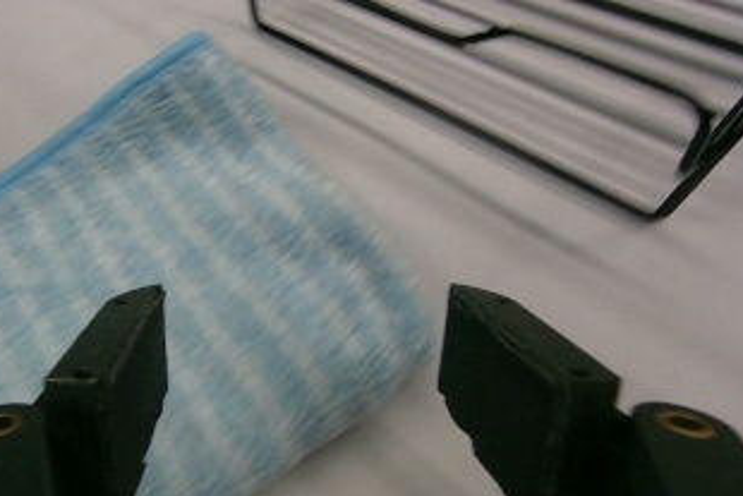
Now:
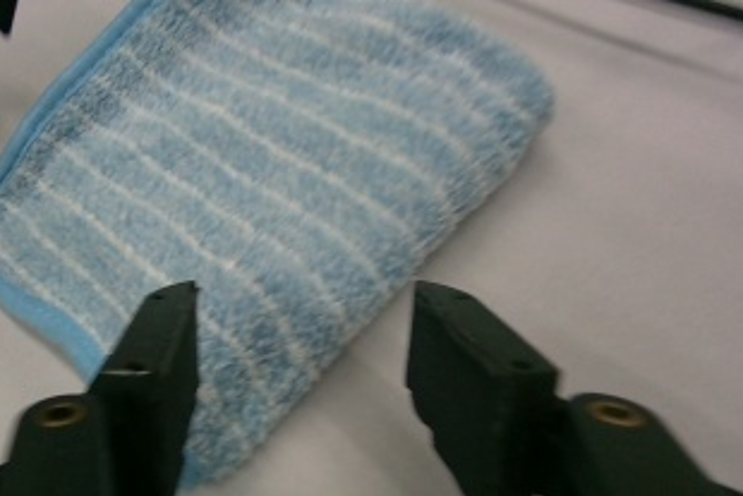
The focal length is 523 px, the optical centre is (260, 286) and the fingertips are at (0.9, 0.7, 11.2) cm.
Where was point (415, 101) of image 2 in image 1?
[294, 314]
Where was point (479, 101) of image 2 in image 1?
[360, 326]
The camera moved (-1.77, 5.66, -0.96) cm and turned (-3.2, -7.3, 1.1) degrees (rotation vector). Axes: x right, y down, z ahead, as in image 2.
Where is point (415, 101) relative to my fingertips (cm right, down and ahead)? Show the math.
In image 1: (294, 314)
Lens distortion: small
Corrected for the turn = (294, 314) rotated by (3.2, 7.3, -1.1) degrees = (362, 284)
Parallax in y = 284 − 101 = 183 px
Pixels from centre = 284 − 286 = -2 px
Depth = (focal length × move down − pixels from centre × move ahead) ÷ parallax = (523 × 5.66 − (-2) × (-0.96)) ÷ 183 = (2960.18 − 1.92) ÷ 183 = 2958.26 ÷ 183 = 16.2 cm
Right of the camera = (x − centre x) × depth ÷ focal length = (415 − 260) × 16.2 ÷ 523 = 4.8 cm
Down from the camera = (y − centre y) × depth ÷ focal length = (101 − 286) × 16.2 ÷ 523 = -5.7 cm
From the fingertips = (right, down, depth) − fingertips = (4.8, -5.7, 16.2) − (0.9, 0.7, 11.2) = (3.9, -6.4, 5.0) cm
Between the fingers? no
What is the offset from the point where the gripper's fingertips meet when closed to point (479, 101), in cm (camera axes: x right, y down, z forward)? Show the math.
In image 1: (360, 326)
Lens distortion: small
Corrected for the turn = (360, 326) rotated by (3.2, 7.3, -1.1) degrees = (431, 295)
Parallax in y = 295 − 101 = 194 px
Pixels from centre = 295 − 286 = 9 px
Depth = (focal length × move down − pixels from centre × move ahead) ÷ parallax = (523 × 5.66 − 9 × (-0.96)) ÷ 194 = (2960.18 − (-8.64)) ÷ 194 = 2968.82 ÷ 194 = 15.3 cm
Right of the camera = (x − centre x) × depth ÷ focal length = (479 − 260) × 15.3 ÷ 523 = 6.4 cm
Down from the camera = (y − centre y) × depth ÷ focal length = (101 − 286) × 15.3 ÷ 523 = -5.4 cm
From the fingertips = (right, down, depth) − fingertips = (6.4, -5.4, 15.3) − (0.9, 0.7, 11.2) = (5.5, -6.1, 4.1) cm
Between the fingers? no
